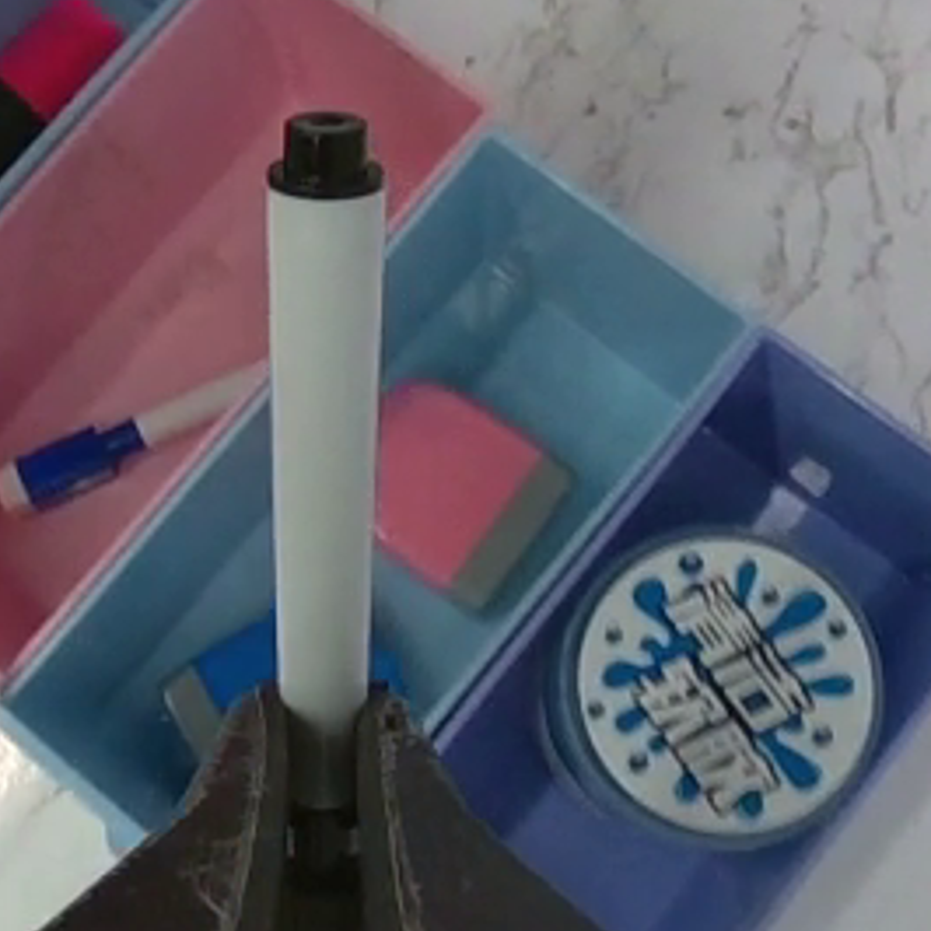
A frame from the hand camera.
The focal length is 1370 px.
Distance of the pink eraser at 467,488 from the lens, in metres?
About 0.33 metres from the camera.
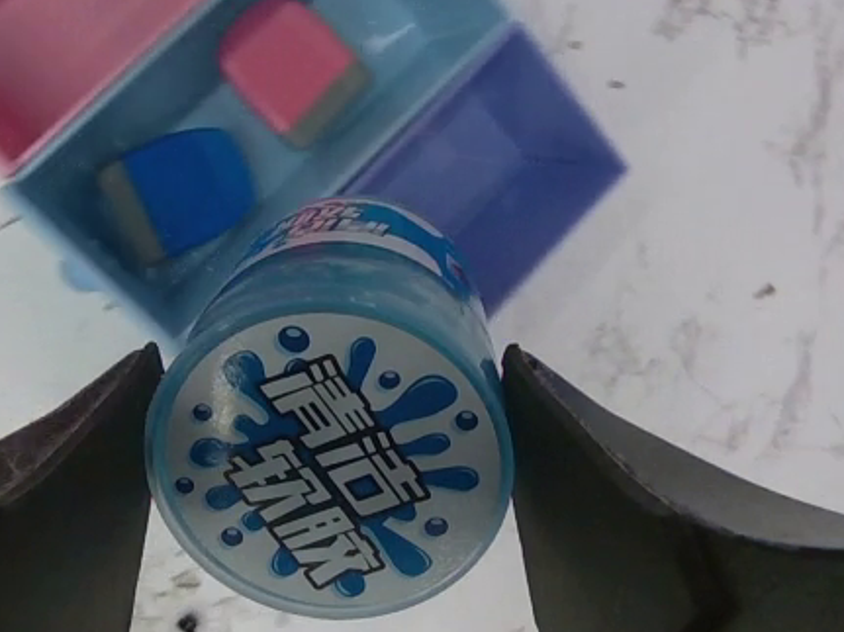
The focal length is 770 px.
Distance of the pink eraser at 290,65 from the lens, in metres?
About 0.30 metres from the camera.
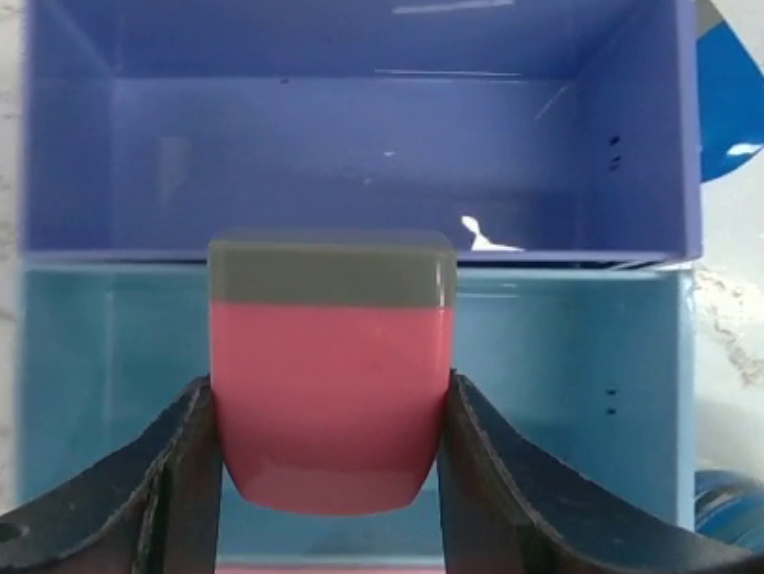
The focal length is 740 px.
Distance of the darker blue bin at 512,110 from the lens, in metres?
About 0.26 metres from the camera.
